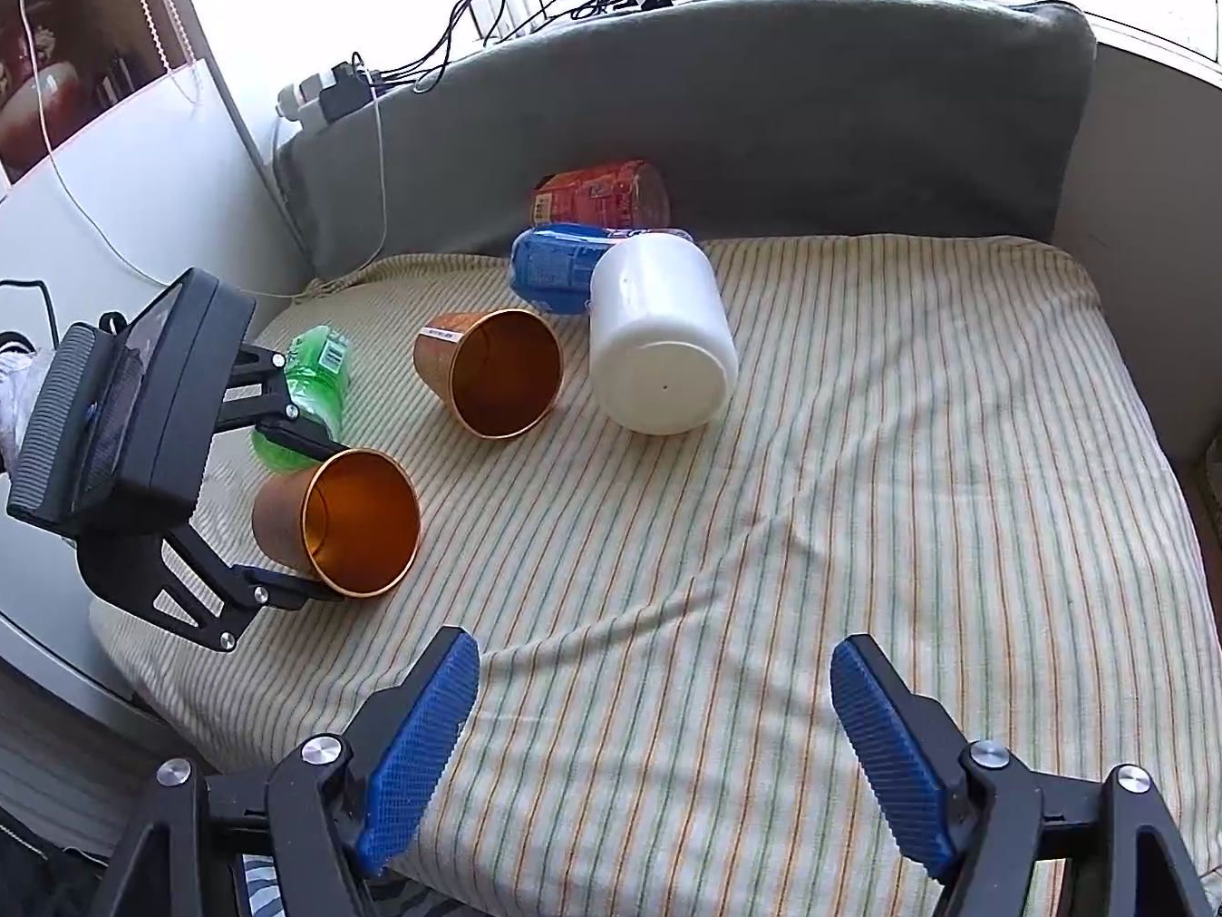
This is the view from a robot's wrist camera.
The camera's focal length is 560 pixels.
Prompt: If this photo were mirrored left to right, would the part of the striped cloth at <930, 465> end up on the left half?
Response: yes

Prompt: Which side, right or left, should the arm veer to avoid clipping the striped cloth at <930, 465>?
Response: left

